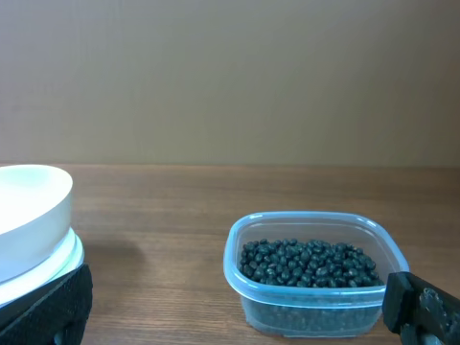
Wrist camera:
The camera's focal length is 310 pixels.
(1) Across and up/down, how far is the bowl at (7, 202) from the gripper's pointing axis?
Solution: Left by 29.5 cm, down by 12.2 cm.
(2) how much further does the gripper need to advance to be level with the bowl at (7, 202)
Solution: 25.8 cm.
